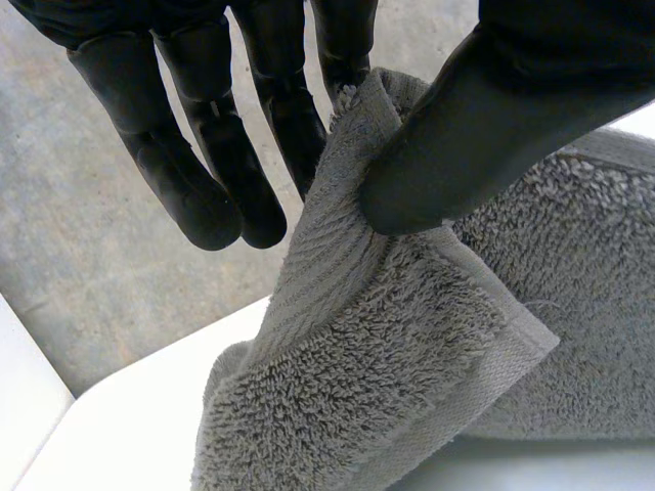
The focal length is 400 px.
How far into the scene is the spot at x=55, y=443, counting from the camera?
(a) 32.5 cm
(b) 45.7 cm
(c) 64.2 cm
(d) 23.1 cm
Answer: (b) 45.7 cm
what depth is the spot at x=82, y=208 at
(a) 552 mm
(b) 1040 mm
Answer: (a) 552 mm
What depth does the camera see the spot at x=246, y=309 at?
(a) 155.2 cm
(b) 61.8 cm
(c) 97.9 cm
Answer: (b) 61.8 cm
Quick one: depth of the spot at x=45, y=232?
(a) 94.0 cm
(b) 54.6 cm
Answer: (b) 54.6 cm
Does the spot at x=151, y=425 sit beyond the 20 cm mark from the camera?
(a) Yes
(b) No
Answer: (a) Yes
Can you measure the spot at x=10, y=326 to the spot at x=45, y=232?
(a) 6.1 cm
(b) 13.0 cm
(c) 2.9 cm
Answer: (b) 13.0 cm
